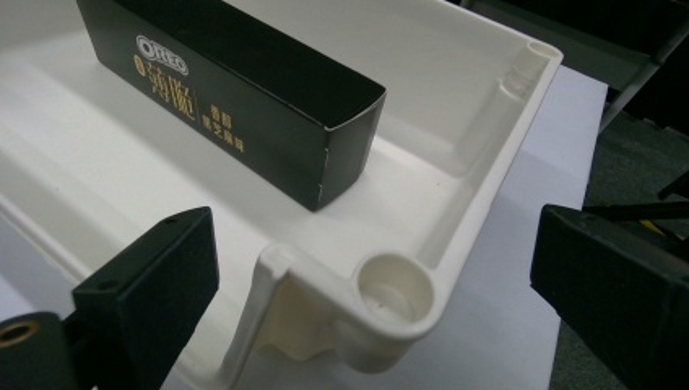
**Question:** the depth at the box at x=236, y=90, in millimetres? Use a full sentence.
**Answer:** The camera sees the box at x=236, y=90 at a depth of 161 millimetres.

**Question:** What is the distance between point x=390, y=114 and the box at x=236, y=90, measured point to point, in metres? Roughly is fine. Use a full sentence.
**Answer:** The distance of point x=390, y=114 from the box at x=236, y=90 is about 0.12 metres.

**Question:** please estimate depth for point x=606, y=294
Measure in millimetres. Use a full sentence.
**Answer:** From where the picture was taken, point x=606, y=294 is about 69 millimetres away.

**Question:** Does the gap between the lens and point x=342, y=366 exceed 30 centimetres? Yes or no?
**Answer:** No.

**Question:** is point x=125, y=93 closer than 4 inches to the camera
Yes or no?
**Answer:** No.

